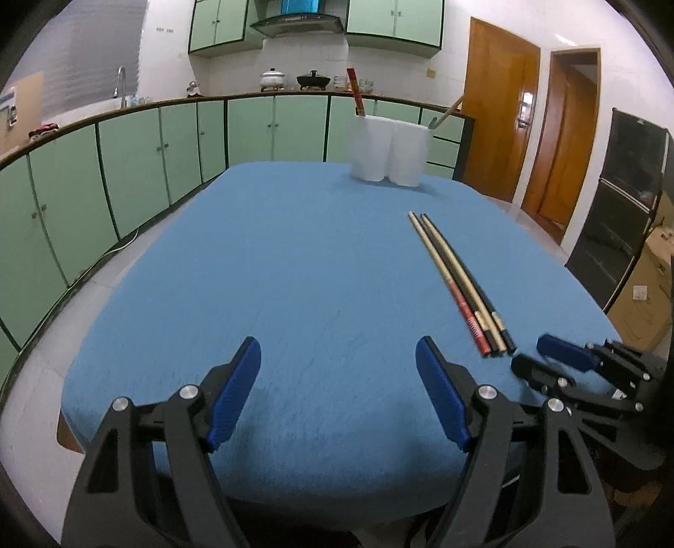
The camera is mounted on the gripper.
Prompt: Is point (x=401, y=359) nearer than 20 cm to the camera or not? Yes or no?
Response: Yes

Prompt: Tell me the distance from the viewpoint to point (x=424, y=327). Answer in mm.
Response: 182 mm

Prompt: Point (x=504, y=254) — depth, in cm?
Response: 29.4 cm

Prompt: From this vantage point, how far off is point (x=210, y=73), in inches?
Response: 77.0 in

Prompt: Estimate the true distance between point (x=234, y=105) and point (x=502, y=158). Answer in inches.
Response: 109.4 in

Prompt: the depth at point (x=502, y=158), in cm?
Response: 223.1 cm

